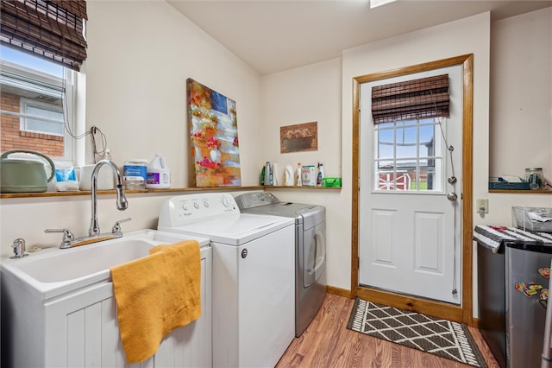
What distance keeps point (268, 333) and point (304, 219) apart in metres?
0.80

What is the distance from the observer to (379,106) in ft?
7.24

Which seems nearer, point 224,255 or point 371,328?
point 224,255

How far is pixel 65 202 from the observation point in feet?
3.86

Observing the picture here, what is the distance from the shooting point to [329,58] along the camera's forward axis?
2529 mm

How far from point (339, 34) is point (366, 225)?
1.80m

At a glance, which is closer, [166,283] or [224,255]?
[166,283]

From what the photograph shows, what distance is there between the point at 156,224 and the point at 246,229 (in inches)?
27.1

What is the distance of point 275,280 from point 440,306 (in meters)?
1.56

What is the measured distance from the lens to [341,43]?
7.43ft

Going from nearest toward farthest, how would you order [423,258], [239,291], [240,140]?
[239,291], [423,258], [240,140]

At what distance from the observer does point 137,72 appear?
157 centimetres

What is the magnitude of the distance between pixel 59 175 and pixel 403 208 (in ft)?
8.23

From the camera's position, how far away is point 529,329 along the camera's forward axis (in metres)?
1.32

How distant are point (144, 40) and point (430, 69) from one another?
2296mm

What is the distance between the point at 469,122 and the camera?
1.88 m

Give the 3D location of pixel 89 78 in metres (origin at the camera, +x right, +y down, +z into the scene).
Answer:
(-1.06, -0.60, 1.33)

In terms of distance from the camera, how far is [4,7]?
1.03 m

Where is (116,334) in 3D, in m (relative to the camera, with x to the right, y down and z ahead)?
(-0.56, 0.53, 0.83)

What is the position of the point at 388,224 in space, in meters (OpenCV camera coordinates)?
(1.07, 0.38, 2.23)

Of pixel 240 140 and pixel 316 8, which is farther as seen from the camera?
pixel 240 140

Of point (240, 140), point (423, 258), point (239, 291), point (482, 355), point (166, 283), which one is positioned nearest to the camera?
point (166, 283)

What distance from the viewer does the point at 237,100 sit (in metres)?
2.51
